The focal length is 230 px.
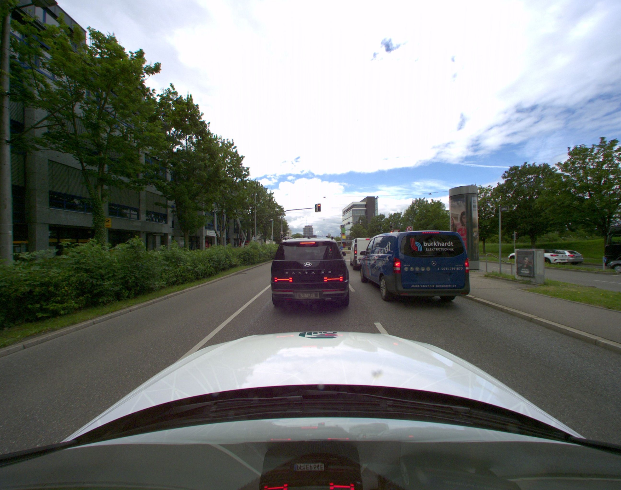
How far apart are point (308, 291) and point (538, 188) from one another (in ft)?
129

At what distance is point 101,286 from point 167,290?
2.36 meters

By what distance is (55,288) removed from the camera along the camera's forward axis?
500cm

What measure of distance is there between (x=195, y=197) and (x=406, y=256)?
20878 millimetres

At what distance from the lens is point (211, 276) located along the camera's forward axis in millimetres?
12132

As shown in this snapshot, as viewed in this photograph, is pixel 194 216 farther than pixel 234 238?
No

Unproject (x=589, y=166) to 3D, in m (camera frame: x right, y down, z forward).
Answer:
(27.38, -7.56, 23.13)

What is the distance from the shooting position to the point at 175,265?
965cm

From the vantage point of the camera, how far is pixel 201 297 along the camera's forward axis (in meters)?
7.44

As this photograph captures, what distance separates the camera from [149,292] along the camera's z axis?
786 centimetres

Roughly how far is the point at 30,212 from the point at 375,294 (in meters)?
18.8

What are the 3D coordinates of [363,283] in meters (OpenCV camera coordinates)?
(1.90, 1.53, 9.04)

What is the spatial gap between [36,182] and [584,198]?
42.5 m

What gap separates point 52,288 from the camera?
502cm

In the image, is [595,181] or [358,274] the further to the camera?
[595,181]

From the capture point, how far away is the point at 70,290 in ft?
17.5

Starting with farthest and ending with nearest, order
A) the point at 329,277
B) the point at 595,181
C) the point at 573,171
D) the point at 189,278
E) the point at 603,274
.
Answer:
the point at 573,171, the point at 595,181, the point at 603,274, the point at 189,278, the point at 329,277

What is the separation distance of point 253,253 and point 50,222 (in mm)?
11714

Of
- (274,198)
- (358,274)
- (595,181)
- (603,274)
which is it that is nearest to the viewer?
(358,274)

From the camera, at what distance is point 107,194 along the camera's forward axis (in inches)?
494

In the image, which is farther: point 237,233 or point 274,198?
point 274,198

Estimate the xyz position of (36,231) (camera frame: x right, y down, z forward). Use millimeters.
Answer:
(-15424, -693, 12878)

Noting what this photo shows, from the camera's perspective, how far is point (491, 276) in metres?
9.63
